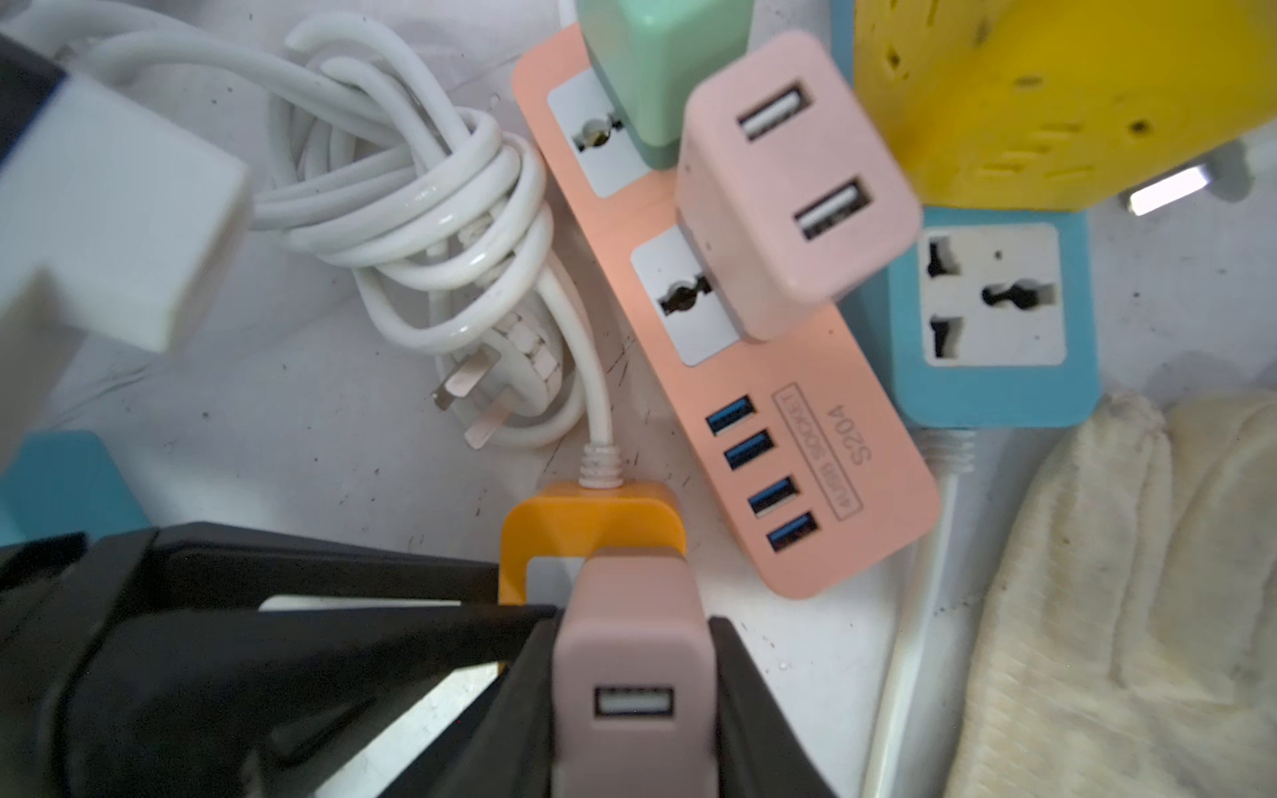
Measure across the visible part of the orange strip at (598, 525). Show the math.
Actual size ≈ 4.7 cm
Endpoints: (500, 554), (673, 503)
Size in the image = √((673 - 500)² + (554 - 503)²) = 180 px
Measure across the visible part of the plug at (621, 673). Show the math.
Actual size ≈ 2.5 cm
Endpoints: (552, 674), (715, 672)
Size in the image = √((715 - 552)² + (674 - 672)²) = 163 px
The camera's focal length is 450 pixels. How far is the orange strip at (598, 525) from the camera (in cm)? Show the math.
Distance from the camera = focal length · actual size / size in the image = 450 · 4.7 / 180 = 11.8 cm
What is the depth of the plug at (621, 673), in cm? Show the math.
Distance from the camera = focal length · actual size / size in the image = 450 · 2.5 / 163 = 6.9 cm
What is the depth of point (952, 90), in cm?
7.8
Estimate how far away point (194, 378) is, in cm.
16.3
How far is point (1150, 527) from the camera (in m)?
0.12
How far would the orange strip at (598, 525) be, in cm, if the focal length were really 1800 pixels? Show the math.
Distance from the camera = focal length · actual size / size in the image = 1800 · 4.7 / 180 = 47.0 cm
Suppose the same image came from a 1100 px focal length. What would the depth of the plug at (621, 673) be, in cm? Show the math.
Distance from the camera = focal length · actual size / size in the image = 1100 · 2.5 / 163 = 16.9 cm
